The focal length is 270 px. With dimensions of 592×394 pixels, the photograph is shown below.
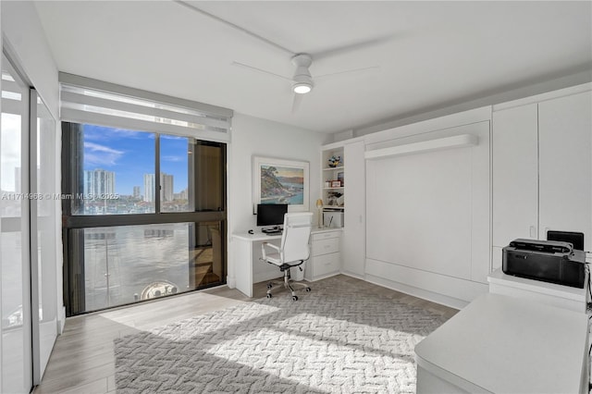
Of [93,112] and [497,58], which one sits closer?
[497,58]

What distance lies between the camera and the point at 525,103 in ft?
9.17

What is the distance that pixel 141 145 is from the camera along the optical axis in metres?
3.45

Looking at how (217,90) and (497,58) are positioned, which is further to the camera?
(217,90)

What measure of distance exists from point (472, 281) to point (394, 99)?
2.43m

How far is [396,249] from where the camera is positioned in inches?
155

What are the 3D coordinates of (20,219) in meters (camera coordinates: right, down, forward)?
(-1.74, 0.14, 1.68)

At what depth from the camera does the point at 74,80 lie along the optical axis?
9.17 ft

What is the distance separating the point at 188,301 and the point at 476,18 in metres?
4.07

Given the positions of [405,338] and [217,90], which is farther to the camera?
[217,90]

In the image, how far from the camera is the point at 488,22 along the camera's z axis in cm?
194

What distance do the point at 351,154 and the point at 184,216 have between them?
9.24 ft

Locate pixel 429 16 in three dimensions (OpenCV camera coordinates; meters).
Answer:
(0.94, -1.28, 1.88)

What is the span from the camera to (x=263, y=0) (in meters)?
1.73

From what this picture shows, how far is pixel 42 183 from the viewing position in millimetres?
2070

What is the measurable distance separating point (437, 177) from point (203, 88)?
3.14 m

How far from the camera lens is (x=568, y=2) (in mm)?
1731

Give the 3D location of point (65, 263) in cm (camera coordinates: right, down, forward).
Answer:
(-253, 73, 292)

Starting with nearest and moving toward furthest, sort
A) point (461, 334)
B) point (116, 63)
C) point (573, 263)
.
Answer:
point (461, 334) < point (573, 263) < point (116, 63)

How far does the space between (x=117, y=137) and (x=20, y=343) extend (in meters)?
2.35

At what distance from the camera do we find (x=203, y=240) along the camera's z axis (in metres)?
3.92

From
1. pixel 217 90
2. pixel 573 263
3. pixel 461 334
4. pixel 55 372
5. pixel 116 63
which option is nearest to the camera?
pixel 461 334

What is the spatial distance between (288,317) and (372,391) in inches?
51.0
